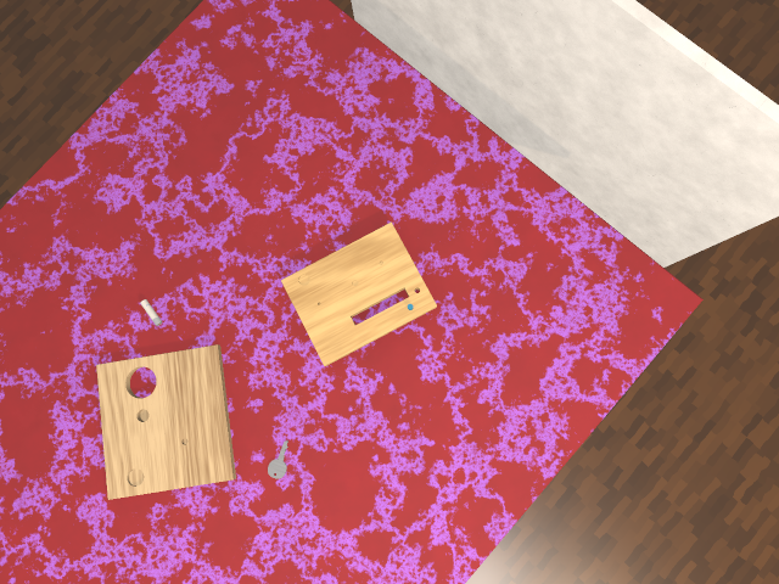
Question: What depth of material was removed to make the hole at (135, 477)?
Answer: 0.005 meters

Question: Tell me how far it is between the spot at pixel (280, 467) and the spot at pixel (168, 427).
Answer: 0.175 meters

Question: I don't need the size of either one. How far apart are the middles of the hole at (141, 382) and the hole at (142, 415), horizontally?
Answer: 0.049 meters

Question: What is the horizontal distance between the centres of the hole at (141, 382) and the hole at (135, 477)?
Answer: 0.136 meters

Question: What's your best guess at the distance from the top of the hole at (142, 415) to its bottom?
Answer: 0.011 meters

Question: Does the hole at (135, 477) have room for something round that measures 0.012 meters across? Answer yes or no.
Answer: yes

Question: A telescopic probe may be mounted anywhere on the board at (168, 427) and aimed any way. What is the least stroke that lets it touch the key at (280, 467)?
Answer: 0.048 meters

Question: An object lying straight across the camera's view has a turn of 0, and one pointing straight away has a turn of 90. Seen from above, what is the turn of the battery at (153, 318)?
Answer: 52°

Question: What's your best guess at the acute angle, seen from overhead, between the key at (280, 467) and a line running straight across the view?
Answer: 71°

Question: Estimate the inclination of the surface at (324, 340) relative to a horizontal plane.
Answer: 0°

